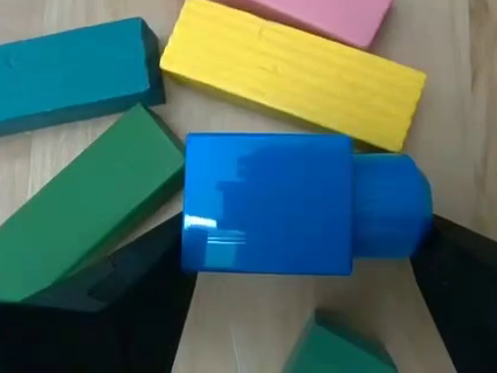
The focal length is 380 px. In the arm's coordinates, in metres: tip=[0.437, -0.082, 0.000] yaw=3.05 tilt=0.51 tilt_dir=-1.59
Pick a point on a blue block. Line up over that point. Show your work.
Blue block: pixel (269, 195)
Where the gripper would land: (303, 232)
Gap right in the image ≈ -0.009 m
Gap up in the image ≈ 0.008 m
Image right, in the arm's axes = (cos(yaw), sin(yaw)) = (cos(3.05), sin(3.05)) = (-0.996, 0.091)
Image up, in the arm's axes = (-sin(yaw), cos(yaw)) = (-0.091, -0.996)
Move = gap right × image right + gap up × image up = -0.009 × (-0.996, 0.091) + 0.008 × (-0.091, -0.996) = (0.008, -0.009) m
Target = tip + move = (0.437, -0.082) + (0.008, -0.009) = (0.445, -0.091) m
Distance to move = √(0.008² + (-0.009)²) = 0.012 m
Lined up already (within 0.02 m)? 0.012 < 0.02, so yes
